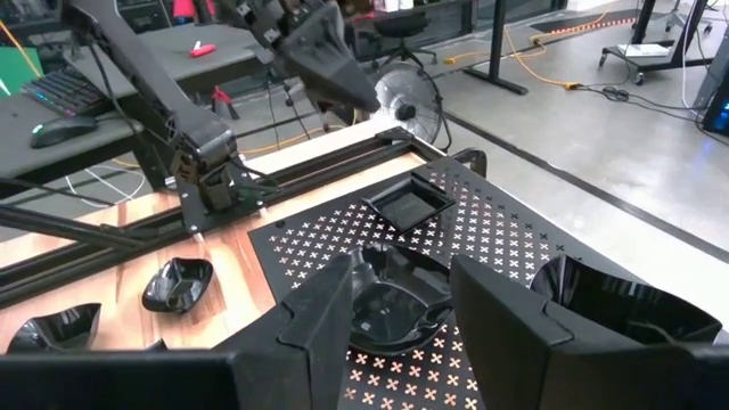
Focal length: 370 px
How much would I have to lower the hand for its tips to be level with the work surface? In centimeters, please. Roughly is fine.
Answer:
29 centimeters.
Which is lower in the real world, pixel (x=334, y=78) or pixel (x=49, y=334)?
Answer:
Pixel (x=49, y=334).
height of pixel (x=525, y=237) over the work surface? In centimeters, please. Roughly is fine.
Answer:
15 centimeters.
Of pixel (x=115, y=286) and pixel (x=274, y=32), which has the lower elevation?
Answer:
Pixel (x=115, y=286).
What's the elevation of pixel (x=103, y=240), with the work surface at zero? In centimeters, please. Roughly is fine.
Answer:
4 centimeters.
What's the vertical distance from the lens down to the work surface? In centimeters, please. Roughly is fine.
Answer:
37 centimeters.
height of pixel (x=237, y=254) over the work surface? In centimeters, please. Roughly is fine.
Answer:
0 centimeters.
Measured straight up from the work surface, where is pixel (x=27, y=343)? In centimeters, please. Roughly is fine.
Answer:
3 centimeters.
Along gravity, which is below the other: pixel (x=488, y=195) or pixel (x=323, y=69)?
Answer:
Pixel (x=488, y=195).
